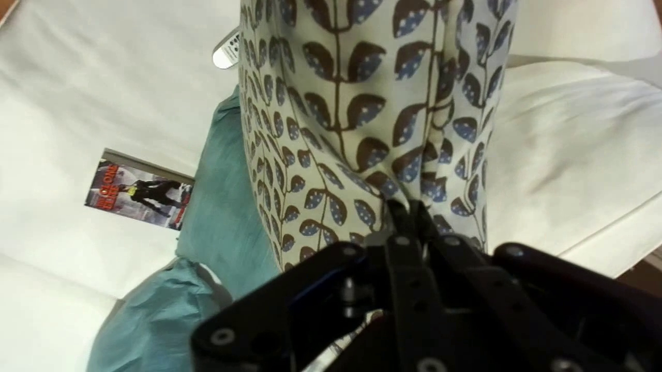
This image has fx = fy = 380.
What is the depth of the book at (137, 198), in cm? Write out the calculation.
True size ≈ 10.9 cm
Edge pixels: (132, 218), (148, 163)
Size in pixels = √((148 - 132)² + (218 - 163)²) = 57 px
Depth = focal length × true size / size in pixels = 380 × 10.9 / 57 = 72.7 cm
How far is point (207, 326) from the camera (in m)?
0.088
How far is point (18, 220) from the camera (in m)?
0.677
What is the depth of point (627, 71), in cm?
70.1
